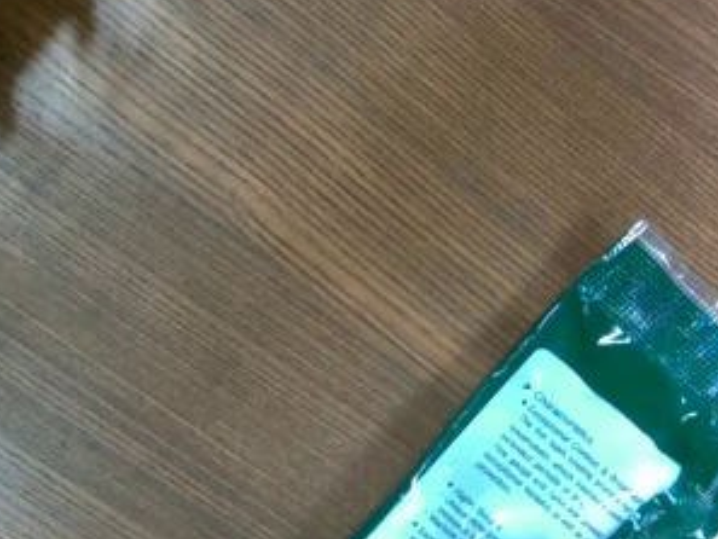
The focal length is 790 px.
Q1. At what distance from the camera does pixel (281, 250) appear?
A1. The camera is 236 mm from pixel (281, 250).

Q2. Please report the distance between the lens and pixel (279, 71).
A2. I'd estimate 236 mm.

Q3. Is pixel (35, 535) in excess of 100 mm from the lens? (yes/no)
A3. yes

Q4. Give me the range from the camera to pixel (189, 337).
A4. Roughly 233 mm from the viewpoint.

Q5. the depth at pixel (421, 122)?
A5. 241 mm, roughly.

